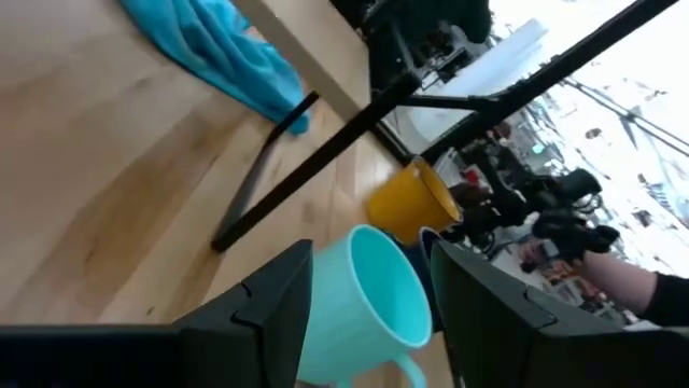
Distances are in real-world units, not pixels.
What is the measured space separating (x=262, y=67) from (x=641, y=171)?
444.2 centimetres

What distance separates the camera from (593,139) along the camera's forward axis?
3726 mm

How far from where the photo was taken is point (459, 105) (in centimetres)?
75.0

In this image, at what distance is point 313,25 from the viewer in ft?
0.738

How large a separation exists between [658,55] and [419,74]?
14.280ft

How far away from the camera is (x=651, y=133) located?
3.424m

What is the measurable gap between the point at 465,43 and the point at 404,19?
0.459 feet

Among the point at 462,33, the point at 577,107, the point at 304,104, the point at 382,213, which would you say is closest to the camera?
the point at 304,104

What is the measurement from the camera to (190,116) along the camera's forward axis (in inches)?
12.73

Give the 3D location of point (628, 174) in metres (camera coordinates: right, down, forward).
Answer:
(2.955, -0.241, 3.621)

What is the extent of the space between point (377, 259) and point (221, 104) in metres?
0.241

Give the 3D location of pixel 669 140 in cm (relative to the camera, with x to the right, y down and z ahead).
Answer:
(312.9, -54.7, 335.0)

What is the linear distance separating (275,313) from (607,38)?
32.40 inches

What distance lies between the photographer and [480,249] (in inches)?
37.29

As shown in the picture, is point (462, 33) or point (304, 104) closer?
point (304, 104)

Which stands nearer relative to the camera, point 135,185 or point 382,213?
point 135,185

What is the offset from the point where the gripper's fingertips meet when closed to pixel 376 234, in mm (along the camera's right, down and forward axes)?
(12, 9, 152)

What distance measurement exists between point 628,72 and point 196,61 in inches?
173.97

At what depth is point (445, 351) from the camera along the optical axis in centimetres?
44.5

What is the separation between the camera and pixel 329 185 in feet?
1.513

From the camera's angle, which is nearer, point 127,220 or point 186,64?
point 127,220

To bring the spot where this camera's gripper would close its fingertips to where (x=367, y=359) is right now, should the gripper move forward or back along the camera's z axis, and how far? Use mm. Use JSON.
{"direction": "forward", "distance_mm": 105}

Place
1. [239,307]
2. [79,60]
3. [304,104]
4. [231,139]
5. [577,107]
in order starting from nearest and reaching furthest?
[239,307], [79,60], [231,139], [304,104], [577,107]

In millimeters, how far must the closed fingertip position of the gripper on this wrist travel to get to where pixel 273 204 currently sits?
134

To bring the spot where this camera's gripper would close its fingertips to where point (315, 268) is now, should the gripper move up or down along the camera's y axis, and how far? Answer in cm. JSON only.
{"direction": "down", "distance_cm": 2.8}

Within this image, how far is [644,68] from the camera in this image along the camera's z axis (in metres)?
3.340

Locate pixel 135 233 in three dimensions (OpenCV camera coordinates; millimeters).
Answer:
(-132, 23, 216)
